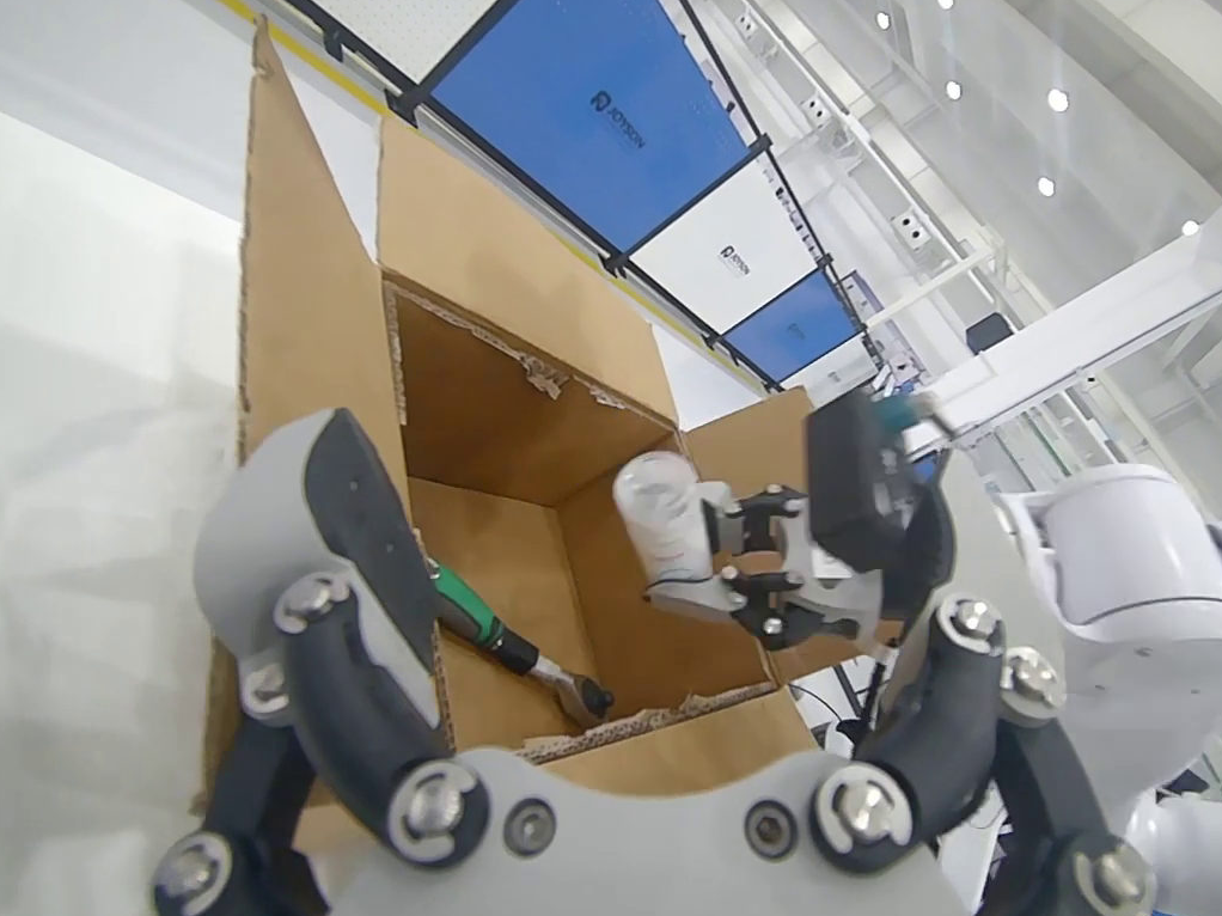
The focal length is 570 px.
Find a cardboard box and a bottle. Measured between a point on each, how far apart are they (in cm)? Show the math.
Cardboard box: pixel (500, 379), depth ≈ 38.1 cm
Bottle: pixel (680, 555), depth ≈ 32.1 cm
Difference across the image ≈ 15.7 cm
Depth difference = 38.1 - 32.1 = 6.0 cm
Straight-line distance = √(difference across the image² + depth difference²) = √(15.7² + 6.0²) = 16.8 cm
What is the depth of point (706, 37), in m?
2.430
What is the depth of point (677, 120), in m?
2.736
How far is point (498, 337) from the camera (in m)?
0.355
